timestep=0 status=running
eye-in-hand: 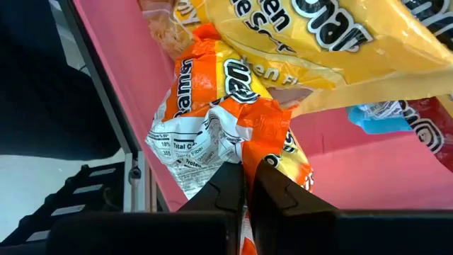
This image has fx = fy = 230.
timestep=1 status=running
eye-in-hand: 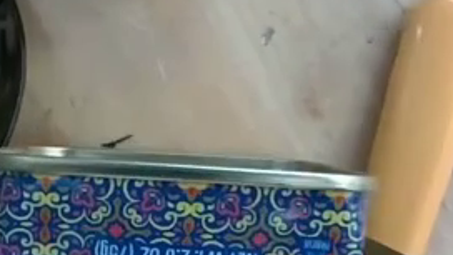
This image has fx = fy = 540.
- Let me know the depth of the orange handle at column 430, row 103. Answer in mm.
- 129 mm
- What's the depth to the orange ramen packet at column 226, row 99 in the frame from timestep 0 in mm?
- 91 mm
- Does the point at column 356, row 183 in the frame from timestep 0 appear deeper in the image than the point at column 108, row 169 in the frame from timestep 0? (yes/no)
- no
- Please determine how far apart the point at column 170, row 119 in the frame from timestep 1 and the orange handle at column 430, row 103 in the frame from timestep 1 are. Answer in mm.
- 56 mm
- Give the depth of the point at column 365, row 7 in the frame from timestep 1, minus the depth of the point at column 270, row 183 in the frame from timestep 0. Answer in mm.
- 59 mm
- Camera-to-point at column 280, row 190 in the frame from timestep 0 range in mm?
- 69 mm
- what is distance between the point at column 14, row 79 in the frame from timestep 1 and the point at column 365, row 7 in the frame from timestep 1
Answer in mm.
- 81 mm
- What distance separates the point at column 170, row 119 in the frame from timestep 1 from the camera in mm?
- 129 mm
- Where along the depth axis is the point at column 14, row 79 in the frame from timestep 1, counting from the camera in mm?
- 111 mm
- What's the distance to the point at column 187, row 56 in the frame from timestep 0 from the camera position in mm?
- 104 mm
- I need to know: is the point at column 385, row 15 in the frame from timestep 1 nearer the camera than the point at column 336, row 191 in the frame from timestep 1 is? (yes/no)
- no
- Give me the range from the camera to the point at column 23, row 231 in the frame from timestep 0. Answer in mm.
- 285 mm
